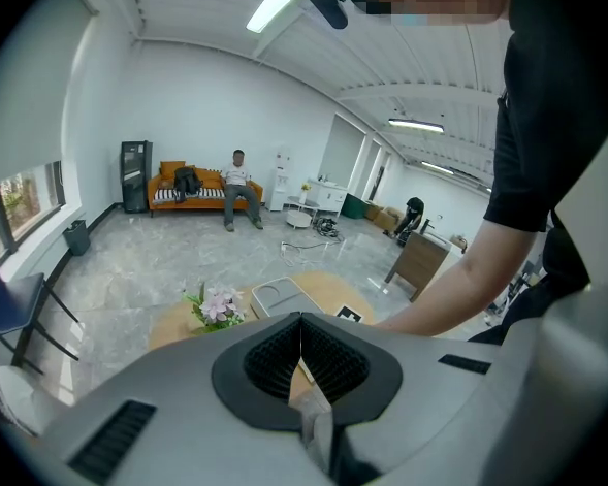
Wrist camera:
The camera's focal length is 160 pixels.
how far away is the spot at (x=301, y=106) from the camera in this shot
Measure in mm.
2641mm
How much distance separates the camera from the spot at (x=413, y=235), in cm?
170cm
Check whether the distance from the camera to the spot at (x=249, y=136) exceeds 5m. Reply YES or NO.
NO
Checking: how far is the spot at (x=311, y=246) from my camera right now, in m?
2.34m
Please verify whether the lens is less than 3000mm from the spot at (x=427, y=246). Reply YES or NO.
YES
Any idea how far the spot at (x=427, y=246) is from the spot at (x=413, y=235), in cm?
21cm
